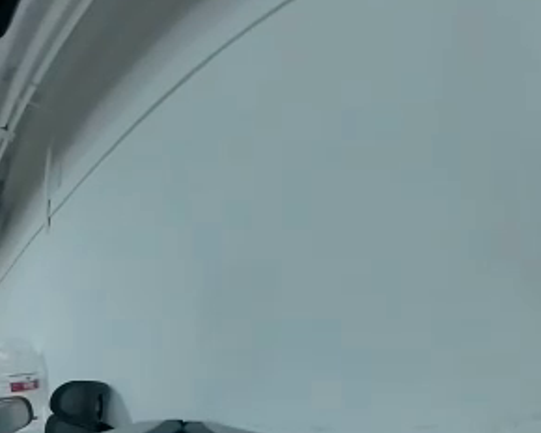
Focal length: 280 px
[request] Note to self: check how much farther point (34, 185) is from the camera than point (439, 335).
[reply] 1.30 meters
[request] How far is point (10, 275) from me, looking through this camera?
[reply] 1.78 meters
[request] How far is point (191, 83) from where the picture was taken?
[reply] 0.94 meters
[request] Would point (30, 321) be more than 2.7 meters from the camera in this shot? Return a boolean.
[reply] false
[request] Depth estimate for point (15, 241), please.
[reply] 1.82 meters
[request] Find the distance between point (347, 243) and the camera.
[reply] 0.56 meters
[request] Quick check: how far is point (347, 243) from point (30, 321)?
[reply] 1.96 meters
